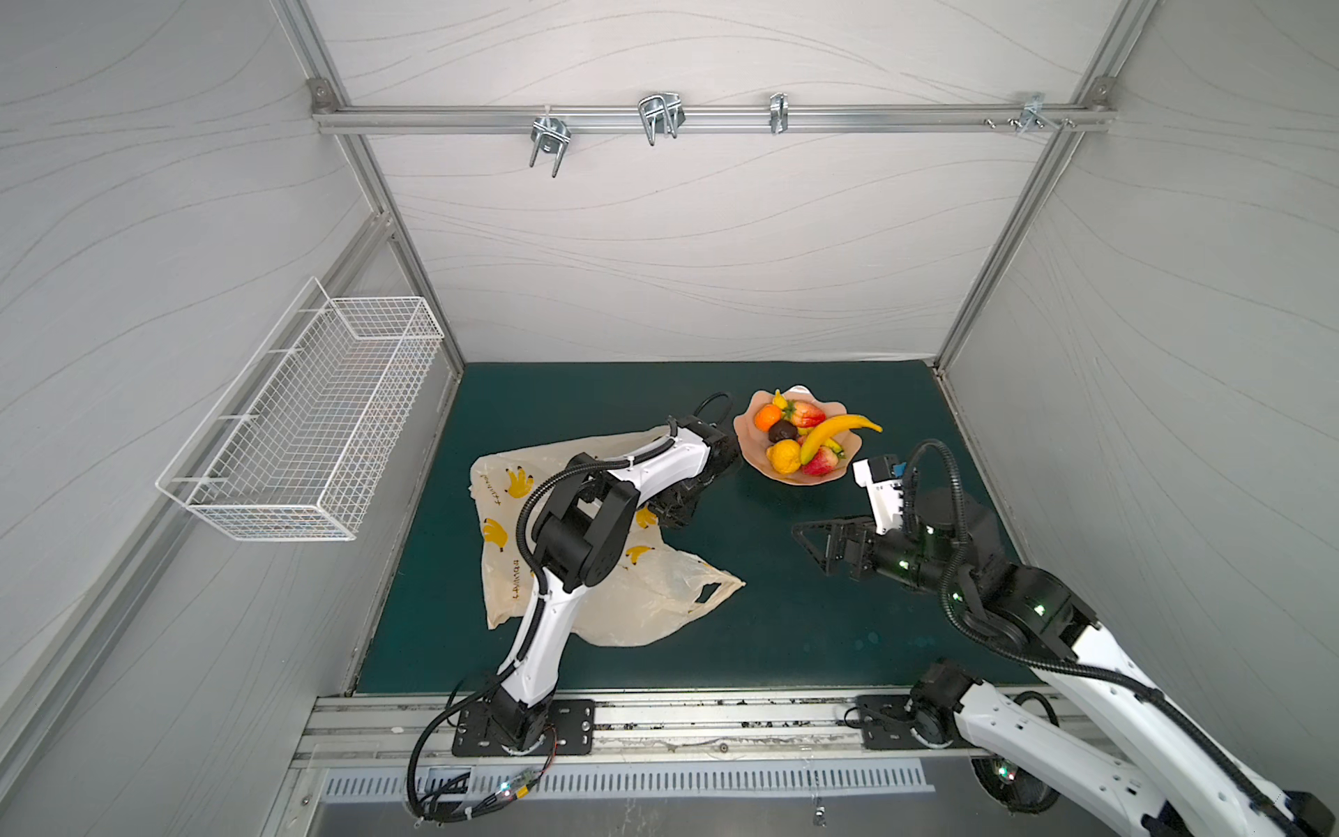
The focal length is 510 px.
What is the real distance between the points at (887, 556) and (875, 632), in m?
0.319
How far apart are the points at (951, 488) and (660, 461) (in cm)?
32.7
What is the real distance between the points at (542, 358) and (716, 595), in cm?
74.5
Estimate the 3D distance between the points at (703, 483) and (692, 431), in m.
0.099
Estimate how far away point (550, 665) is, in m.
0.649
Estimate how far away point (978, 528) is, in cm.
48.9
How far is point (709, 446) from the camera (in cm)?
72.0
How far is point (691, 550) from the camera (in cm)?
87.7
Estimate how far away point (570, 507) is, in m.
0.577
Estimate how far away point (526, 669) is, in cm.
62.3
